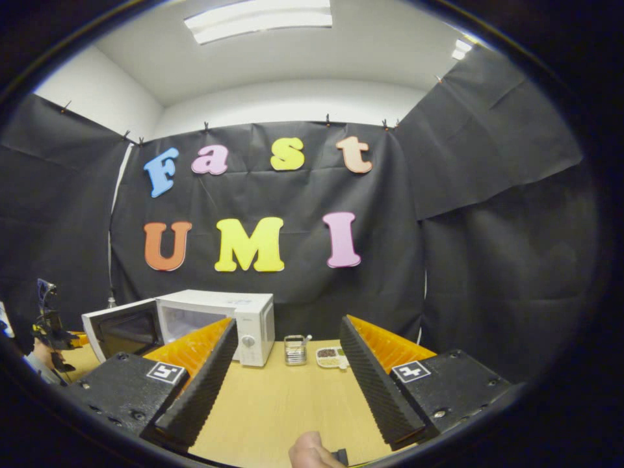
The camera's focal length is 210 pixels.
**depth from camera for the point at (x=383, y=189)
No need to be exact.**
about 1086 mm

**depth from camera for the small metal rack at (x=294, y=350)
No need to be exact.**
about 611 mm

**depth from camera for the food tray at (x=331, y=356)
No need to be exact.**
about 622 mm

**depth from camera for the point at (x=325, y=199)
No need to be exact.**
about 1062 mm

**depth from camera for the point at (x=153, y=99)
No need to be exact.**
about 1381 mm

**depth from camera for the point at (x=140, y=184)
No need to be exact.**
about 950 mm

